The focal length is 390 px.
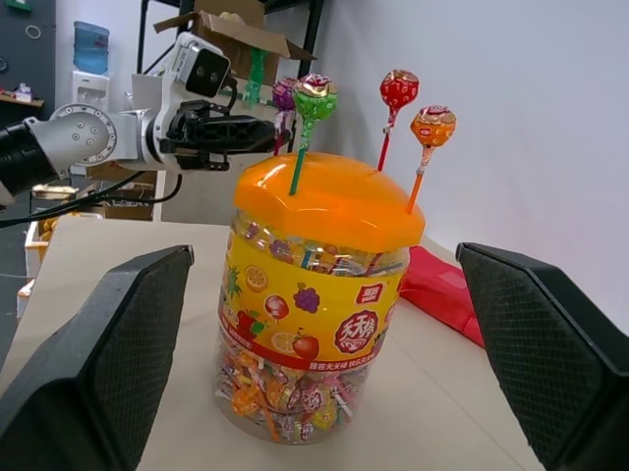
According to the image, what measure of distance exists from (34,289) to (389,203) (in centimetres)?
36.8

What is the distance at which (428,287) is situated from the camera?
0.567 metres

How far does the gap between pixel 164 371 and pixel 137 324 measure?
0.018 m

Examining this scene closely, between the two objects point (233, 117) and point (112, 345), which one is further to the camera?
point (233, 117)

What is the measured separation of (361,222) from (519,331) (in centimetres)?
17.5

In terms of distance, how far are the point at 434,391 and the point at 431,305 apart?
0.577 ft

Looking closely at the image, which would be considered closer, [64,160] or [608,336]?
[608,336]

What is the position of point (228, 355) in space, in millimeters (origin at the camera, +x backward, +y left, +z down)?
(-293, 62, 91)

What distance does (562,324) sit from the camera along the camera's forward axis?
0.064 metres

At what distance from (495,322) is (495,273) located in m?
0.011

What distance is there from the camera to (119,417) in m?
0.063

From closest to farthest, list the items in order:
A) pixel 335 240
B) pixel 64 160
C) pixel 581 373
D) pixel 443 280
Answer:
pixel 581 373, pixel 335 240, pixel 64 160, pixel 443 280

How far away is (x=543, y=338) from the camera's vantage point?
0.224 feet

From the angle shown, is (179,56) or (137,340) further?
(179,56)

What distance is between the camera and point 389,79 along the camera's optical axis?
31.5cm

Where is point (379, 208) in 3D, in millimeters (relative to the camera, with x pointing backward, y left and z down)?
(-256, -46, -18)

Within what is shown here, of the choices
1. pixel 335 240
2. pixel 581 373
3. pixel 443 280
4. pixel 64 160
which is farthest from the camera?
pixel 443 280

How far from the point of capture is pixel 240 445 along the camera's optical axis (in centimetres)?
29.1

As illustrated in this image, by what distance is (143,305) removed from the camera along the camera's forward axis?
0.072 meters

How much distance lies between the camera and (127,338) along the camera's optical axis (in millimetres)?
66

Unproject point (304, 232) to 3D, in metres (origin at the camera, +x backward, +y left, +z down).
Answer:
(-0.248, 0.004, -0.002)

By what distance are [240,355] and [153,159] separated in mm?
212

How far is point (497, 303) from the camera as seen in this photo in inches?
3.32
